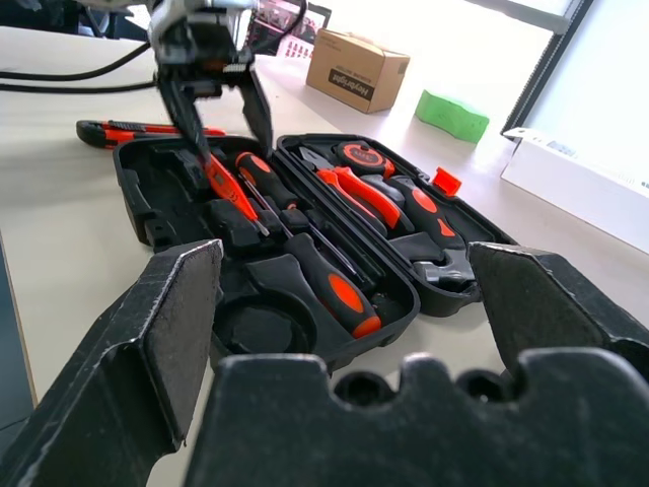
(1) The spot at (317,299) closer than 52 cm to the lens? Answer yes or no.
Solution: yes
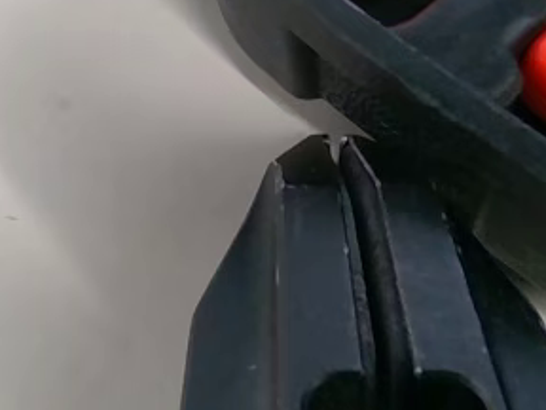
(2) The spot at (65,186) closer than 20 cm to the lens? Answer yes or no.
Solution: yes
